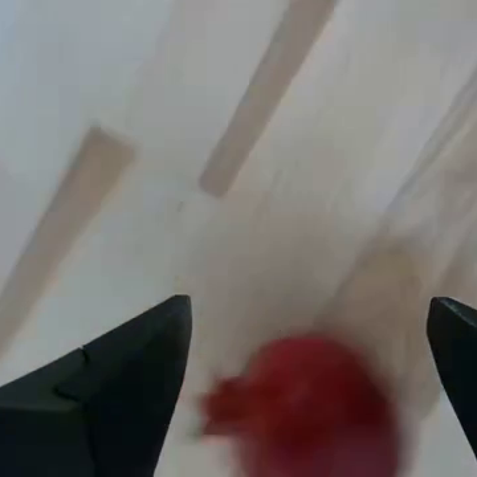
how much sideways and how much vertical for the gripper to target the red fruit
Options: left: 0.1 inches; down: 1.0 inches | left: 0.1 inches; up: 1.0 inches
left: 0.1 inches; down: 1.0 inches
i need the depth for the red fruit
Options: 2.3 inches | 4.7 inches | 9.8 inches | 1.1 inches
4.7 inches
